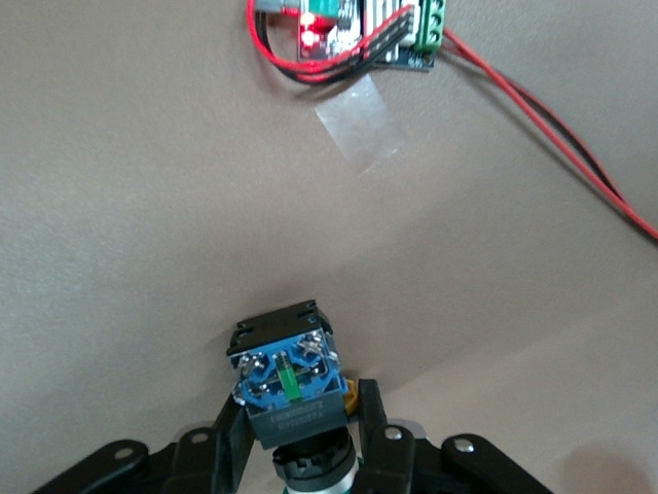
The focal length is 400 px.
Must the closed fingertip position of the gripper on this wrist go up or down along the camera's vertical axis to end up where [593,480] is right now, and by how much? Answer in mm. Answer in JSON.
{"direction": "down", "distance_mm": 54}

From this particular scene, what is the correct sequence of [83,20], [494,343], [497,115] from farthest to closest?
1. [494,343]
2. [497,115]
3. [83,20]

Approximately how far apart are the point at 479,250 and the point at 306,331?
0.082 meters

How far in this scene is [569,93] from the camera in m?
0.159

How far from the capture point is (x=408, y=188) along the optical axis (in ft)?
0.513

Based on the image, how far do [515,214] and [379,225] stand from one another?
2.30 inches

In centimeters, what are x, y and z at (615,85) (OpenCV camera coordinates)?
(11.5, -6.7, 16.1)

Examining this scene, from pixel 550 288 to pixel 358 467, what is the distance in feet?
0.365

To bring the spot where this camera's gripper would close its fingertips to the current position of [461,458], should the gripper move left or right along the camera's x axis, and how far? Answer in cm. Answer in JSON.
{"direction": "right", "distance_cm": 4.4}

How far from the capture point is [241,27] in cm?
13.6

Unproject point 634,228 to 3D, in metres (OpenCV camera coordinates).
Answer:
(0.134, -0.010, 0.175)

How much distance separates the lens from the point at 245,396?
0.134 metres

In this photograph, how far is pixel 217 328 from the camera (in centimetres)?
15.6

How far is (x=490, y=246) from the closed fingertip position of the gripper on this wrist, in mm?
100

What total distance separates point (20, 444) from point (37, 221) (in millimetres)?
88

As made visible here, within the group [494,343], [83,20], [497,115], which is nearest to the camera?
[83,20]

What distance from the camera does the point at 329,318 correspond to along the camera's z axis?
0.162m

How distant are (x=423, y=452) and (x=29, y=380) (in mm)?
145

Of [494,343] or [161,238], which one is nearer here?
[161,238]

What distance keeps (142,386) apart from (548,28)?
0.211 meters

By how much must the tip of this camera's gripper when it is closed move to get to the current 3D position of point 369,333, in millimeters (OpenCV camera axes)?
(26, -28, 2)

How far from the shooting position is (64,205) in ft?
0.456

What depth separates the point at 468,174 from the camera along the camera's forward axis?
0.521 feet

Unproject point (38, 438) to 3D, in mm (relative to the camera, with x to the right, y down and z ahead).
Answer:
(-114, 73, 154)

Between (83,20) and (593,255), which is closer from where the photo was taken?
(83,20)

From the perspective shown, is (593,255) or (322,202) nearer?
(322,202)

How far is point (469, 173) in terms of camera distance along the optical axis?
0.159 m
